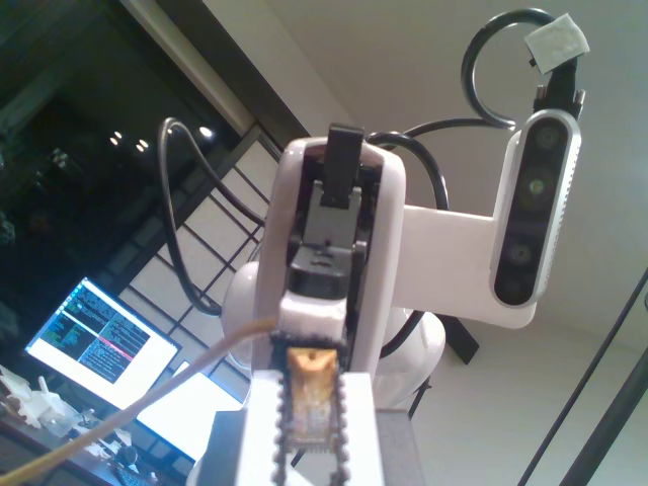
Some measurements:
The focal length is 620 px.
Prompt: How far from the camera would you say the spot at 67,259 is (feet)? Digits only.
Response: 11

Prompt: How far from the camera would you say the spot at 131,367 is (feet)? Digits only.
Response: 9

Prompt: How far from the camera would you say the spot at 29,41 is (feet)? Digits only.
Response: 10

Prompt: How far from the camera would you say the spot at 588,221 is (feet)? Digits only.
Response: 10

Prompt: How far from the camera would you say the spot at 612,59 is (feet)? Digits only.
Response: 7

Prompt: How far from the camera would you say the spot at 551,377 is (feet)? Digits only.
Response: 12

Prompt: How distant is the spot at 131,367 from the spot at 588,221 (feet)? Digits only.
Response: 7

